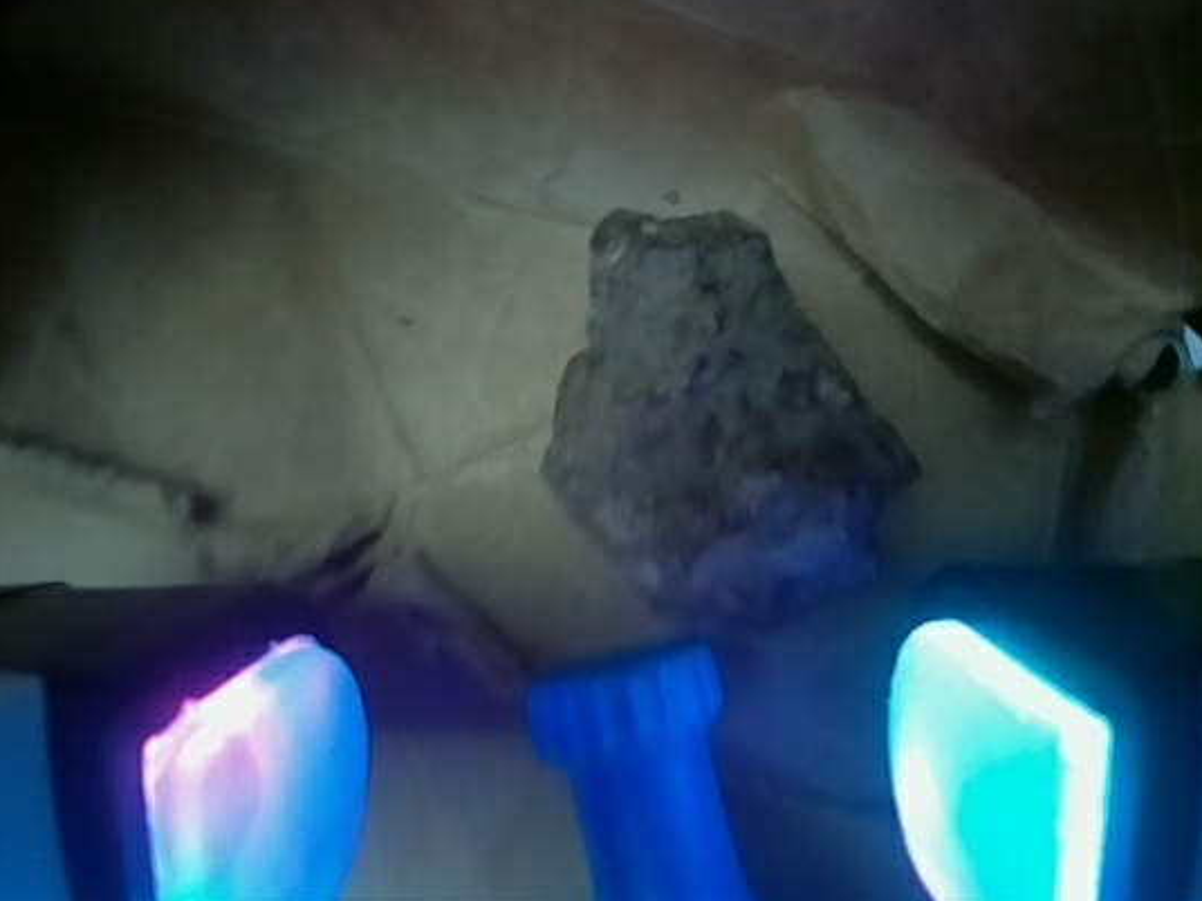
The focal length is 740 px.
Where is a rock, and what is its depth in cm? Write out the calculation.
Pixel: (720, 456)
Edges: (592, 264), (817, 599)
Size in pixels = √((817 - 592)² + (599 - 264)²) = 404 px
Physical size ≈ 3.6 cm
Distance = focal length · physical size / size in pixels = 740 · 3.6 / 404 = 6.6 cm
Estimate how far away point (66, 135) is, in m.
0.09
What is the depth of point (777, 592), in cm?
6.5
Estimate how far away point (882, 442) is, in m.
0.07
